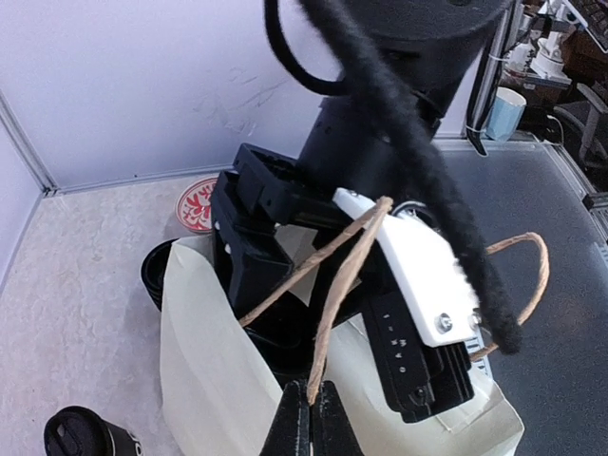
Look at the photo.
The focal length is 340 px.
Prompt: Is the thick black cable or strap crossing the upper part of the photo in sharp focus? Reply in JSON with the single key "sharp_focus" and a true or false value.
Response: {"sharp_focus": false}

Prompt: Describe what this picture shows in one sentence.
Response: A black robotic arm with a gripper reaches over a cream-coloured bag with twisted cord handles on a light work surface, with a dark surface and some clutter behind it.

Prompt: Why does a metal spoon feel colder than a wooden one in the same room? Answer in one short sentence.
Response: Metal conducts heat away from your hand faster than wood does.

Prompt: Who is nearer to the camera, the spot at 234,282 or the spot at 184,100?
Response: spot at 234,282

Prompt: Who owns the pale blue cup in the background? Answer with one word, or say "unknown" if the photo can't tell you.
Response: Unknown

Prompt: Camera distance of the red patterned disc near 198,201? Report lengths in m. Number only.
Response: 0.541

